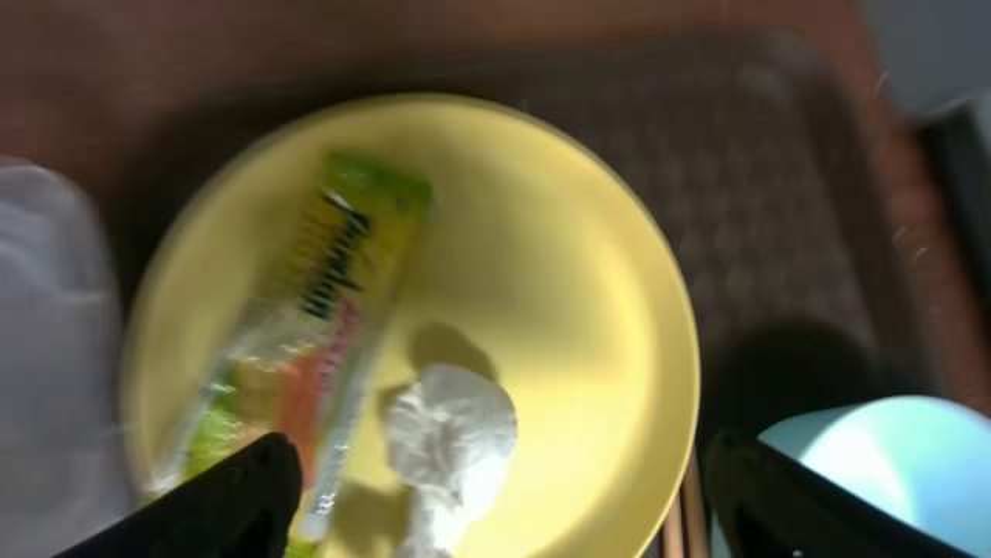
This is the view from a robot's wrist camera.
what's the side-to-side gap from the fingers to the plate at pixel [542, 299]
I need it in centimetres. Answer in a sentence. The left/right gap between the gripper fingers and the plate at pixel [542, 299] measures 1.7 centimetres to the right.
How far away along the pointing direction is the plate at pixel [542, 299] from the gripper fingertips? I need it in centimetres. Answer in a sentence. In the gripper's forward direction, the gap from the tips to the plate at pixel [542, 299] measures 10.0 centimetres.
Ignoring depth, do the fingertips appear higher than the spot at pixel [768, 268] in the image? No.
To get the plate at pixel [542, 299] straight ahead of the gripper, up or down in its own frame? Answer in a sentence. To aim directly at the plate at pixel [542, 299], the end effector must shift, in its own frame, down.
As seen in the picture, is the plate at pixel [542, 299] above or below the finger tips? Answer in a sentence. The plate at pixel [542, 299] appears above the finger tips in the picture.
